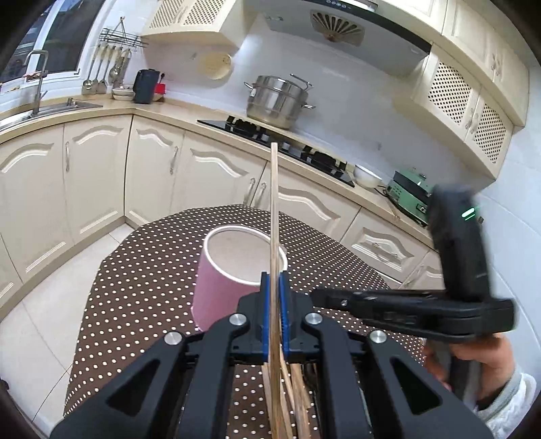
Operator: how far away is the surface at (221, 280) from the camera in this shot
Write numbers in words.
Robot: six inches
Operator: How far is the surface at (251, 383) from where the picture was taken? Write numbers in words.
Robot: seven inches
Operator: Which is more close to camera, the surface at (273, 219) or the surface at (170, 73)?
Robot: the surface at (273, 219)
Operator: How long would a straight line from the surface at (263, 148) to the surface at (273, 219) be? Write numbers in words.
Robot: twenty-seven inches
